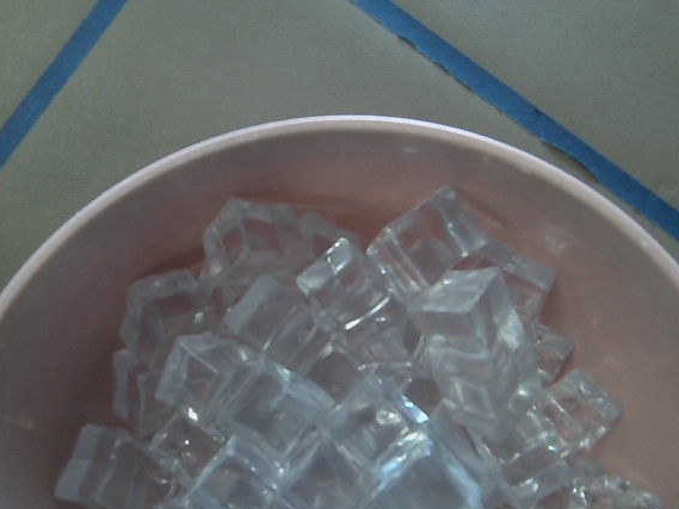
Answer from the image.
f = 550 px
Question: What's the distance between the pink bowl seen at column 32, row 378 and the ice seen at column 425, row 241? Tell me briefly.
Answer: ~12 cm

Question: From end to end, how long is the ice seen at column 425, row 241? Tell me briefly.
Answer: Somewhere around 3 cm.

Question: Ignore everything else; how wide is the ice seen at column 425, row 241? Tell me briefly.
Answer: Close to 2 cm.

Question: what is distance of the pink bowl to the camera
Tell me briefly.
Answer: 15 cm from the camera.

